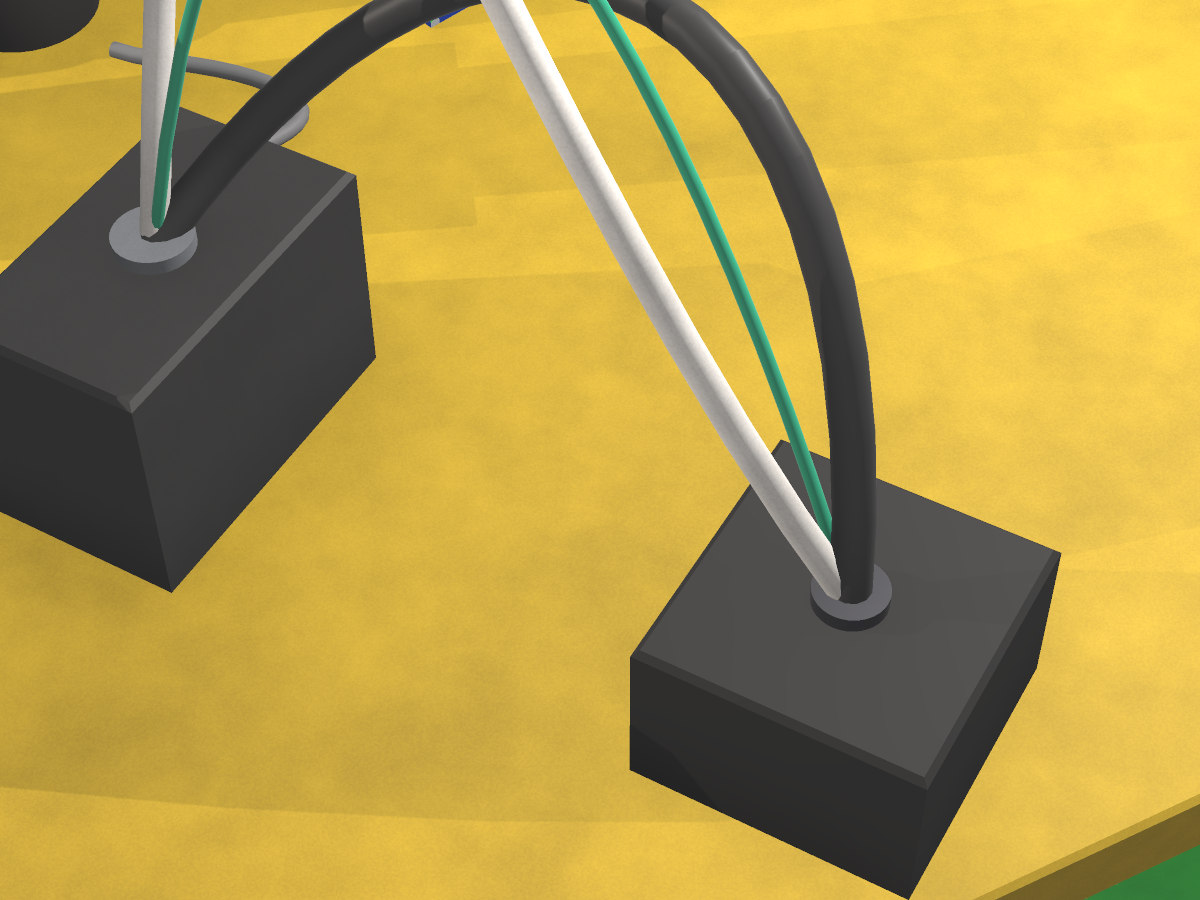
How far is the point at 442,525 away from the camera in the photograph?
2.552 feet

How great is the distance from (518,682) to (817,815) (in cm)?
10.9

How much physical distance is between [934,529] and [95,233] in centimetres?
27.1

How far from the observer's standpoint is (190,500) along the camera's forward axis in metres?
0.75

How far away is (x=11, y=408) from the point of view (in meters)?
0.73

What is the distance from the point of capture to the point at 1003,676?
26.93 inches

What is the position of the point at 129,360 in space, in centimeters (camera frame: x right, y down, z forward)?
(-13.8, -2.6, 70.7)

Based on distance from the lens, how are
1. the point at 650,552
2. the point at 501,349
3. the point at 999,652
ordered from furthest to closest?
the point at 501,349
the point at 650,552
the point at 999,652

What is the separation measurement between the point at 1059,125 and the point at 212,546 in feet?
1.18

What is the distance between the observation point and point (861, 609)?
672 millimetres

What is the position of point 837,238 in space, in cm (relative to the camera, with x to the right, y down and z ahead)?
(6.1, -5.4, 61.5)

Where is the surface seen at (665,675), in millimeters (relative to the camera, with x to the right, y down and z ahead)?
(18, 62, 668)

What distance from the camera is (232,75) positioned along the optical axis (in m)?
0.92

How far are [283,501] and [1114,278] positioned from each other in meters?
0.30

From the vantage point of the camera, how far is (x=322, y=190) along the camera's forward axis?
756 mm

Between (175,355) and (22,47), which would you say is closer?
(175,355)

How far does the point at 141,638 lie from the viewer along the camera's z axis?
74.8 centimetres

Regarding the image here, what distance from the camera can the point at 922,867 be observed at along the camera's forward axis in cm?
68.2

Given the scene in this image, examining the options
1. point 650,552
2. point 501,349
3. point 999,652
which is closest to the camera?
point 999,652

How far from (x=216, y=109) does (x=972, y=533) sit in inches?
14.49

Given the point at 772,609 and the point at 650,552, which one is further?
the point at 650,552

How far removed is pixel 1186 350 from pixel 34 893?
1.379ft
